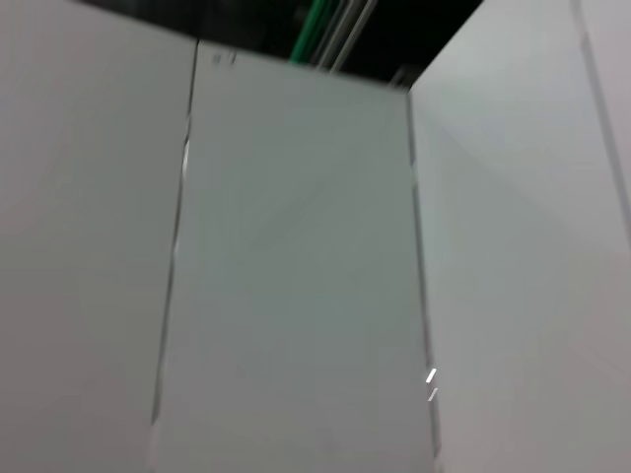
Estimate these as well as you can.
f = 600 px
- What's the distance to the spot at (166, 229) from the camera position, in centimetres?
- 80.7 centimetres
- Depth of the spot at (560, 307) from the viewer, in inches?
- 26.0 inches
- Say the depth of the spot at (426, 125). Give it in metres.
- 0.990 metres
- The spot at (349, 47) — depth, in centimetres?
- 138.9 centimetres
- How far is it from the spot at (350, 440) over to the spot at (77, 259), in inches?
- 16.6 inches
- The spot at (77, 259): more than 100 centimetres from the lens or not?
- No
